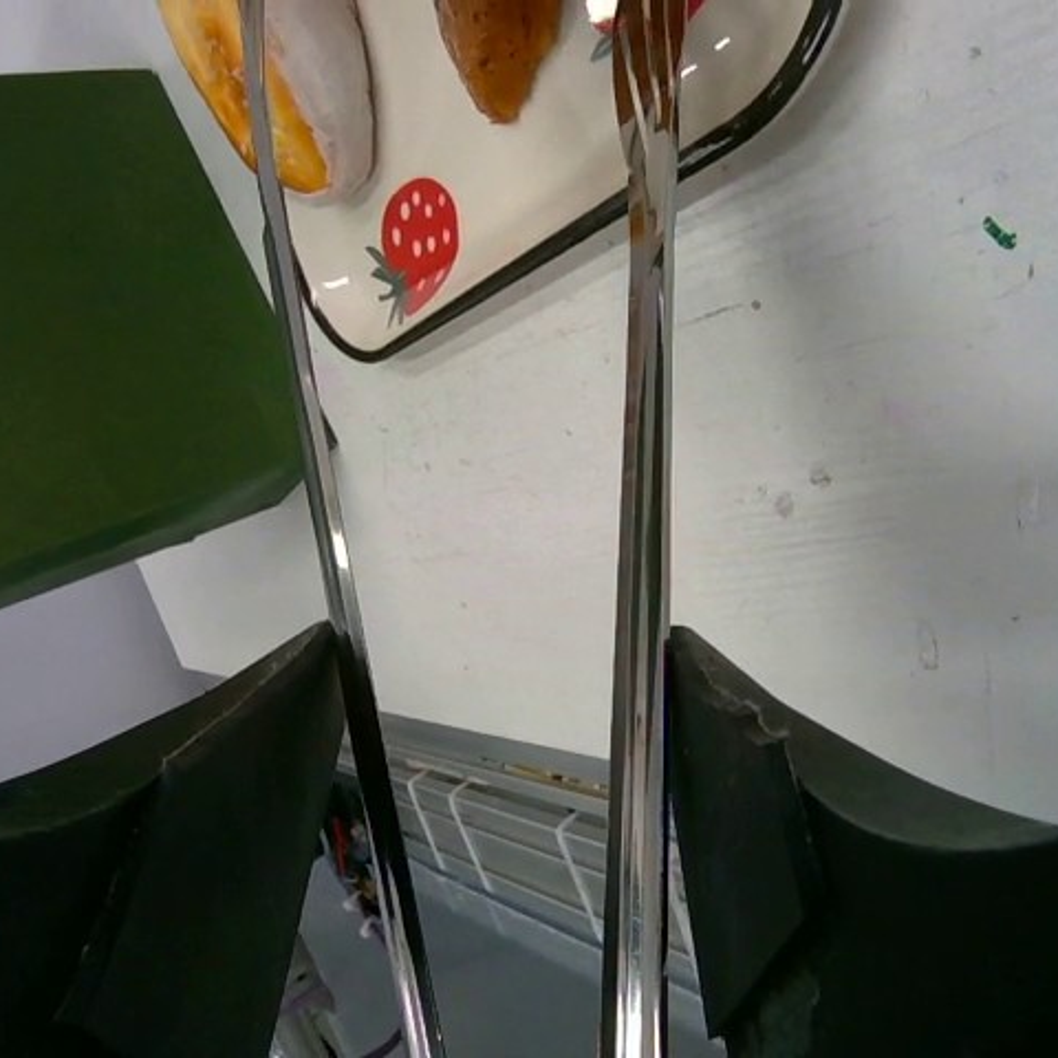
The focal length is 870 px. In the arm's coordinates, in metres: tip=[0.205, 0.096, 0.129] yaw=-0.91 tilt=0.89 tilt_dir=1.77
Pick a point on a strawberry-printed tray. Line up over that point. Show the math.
Strawberry-printed tray: pixel (468, 199)
Spot straight below the gripper: (861, 454)
Offset right in the picture ≈ -0.149 m
Offset up in the picture ≈ 0.043 m
Picture right, in the arm's axes = (cos(yaw), sin(yaw)) = (cos(-0.91), sin(-0.91)) = (0.614, -0.790)
Picture up, in the arm's axes = (-sin(yaw), cos(yaw)) = (0.790, 0.614)
Move = offset right × picture right + offset up × picture up = -0.149 × (0.614, -0.790) + 0.043 × (0.790, 0.614) = (-0.058, 0.144) m
Target = tip + move = (0.205, 0.096) + (-0.058, 0.144) = (0.147, 0.240) m
Distance to move = √((-0.058)² + 0.144²) = 0.155 m
Lined up already (within 0.02 m)? 0.155 ≥ 0.02, so no
